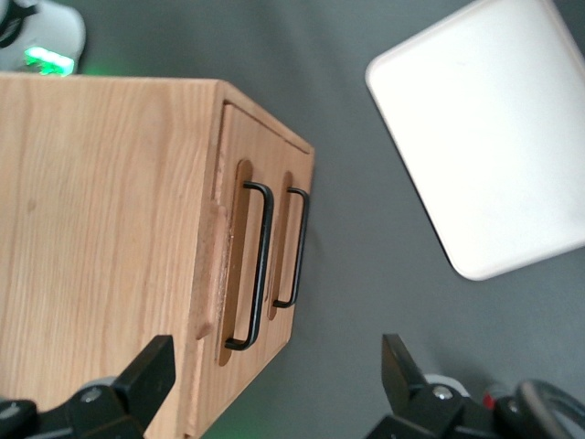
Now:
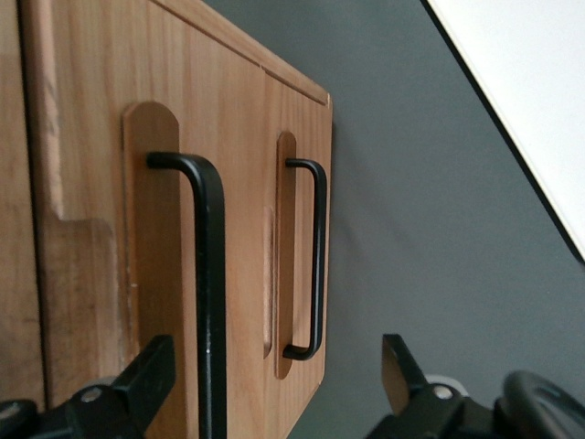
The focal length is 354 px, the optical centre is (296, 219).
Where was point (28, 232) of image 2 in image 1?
[209, 207]
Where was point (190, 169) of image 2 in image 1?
[262, 189]
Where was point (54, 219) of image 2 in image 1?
[215, 204]
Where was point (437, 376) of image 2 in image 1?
[366, 338]
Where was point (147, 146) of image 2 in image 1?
[244, 178]
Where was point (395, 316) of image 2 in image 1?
[342, 297]
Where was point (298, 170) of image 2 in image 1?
[292, 194]
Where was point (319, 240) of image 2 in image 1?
[302, 236]
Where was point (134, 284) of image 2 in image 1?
[232, 236]
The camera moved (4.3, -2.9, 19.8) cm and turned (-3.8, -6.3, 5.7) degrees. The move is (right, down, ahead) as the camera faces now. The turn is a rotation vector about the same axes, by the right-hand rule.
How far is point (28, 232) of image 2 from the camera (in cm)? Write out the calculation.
In image 1: (209, 207)
Lens distortion: small
With the camera's turn undone = (209, 207) rotated by (3.8, 6.3, -5.7) degrees = (247, 191)
Shift in x = 247 - 28 = 219 px
Pixels from centre = 247 - 296 = -49 px
Depth = (focal length * move right - pixels from centre * move ahead) / shift = (354 * 4.3 - (-49) * 19.8) / 219 = (1522.2 - (-970.2)) / 219 = 2492.4 / 219 = 11.4 cm
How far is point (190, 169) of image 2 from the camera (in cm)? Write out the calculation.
In image 1: (262, 189)
Lens distortion: small
With the camera's turn undone = (262, 189) rotated by (3.8, 6.3, -5.7) degrees = (297, 167)
Shift in x = 297 - 190 = 107 px
Pixels from centre = 297 - 296 = 1 px
Depth = (focal length * move right - pixels from centre * move ahead) / shift = (354 * 4.3 - 1 * 19.8) / 107 = (1522.2 - 19.8) / 107 = 1502.4 / 107 = 14.0 cm
